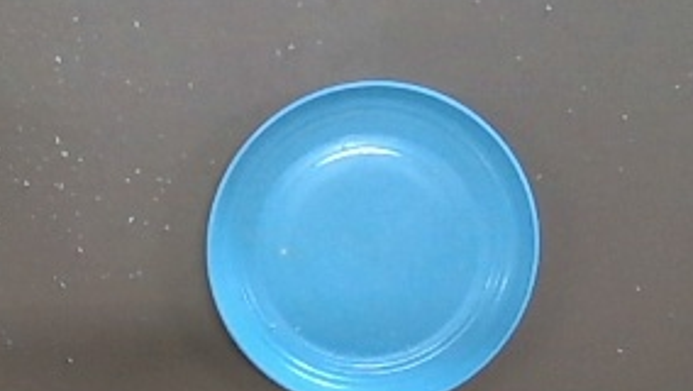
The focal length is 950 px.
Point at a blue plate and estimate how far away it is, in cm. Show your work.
Location: (369, 238)
Opposite edges: (208, 245), (538, 245)
Size in pixels = 538 - 208 = 330 px
True size ≈ 19.7 cm
Distance = focal length · true size / size in pixels = 950 · 19.7 / 330 = 56.7 cm
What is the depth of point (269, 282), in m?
0.58
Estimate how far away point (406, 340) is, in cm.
58.5
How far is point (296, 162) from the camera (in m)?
0.57
